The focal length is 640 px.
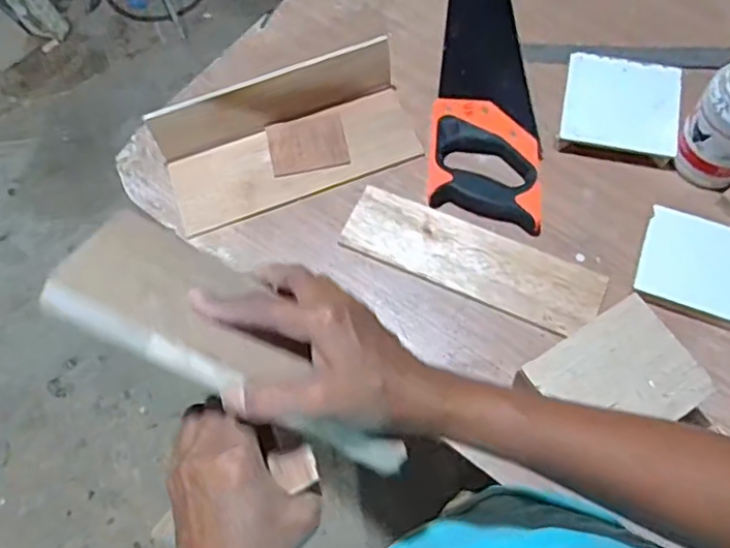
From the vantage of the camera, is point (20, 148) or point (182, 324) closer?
point (182, 324)

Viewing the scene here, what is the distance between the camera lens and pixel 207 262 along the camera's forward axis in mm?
641

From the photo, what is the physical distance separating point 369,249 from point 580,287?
0.683 ft

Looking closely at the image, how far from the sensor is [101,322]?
0.319m

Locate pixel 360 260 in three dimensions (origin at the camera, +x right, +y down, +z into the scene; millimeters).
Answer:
(-4, -14, 635)

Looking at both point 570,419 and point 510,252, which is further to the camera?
point 510,252

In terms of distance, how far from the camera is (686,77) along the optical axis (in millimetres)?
687

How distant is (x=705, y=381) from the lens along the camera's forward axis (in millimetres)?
500

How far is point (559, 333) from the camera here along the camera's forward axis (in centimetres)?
58.9

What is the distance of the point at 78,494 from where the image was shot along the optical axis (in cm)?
133.2

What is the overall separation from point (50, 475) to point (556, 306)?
1196 mm

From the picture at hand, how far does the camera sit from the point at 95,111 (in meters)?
1.722

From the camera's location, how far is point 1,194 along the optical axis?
162.6 cm

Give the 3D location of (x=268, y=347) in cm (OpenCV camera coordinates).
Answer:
(-5.3, 4.1, 35.3)

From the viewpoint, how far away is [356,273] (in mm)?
632

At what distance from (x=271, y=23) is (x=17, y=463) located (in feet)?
3.626

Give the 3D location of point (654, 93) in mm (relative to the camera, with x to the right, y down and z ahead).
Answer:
(311, -194, 673)

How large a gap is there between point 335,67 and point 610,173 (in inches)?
12.16

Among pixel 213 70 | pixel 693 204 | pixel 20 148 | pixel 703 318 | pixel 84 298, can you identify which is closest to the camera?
pixel 84 298

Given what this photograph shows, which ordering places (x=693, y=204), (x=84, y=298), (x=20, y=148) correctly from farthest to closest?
(x=20, y=148)
(x=693, y=204)
(x=84, y=298)

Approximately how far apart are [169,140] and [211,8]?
1.334 meters

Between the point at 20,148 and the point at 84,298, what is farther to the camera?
the point at 20,148

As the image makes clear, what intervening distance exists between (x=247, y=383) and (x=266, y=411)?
0.062 ft
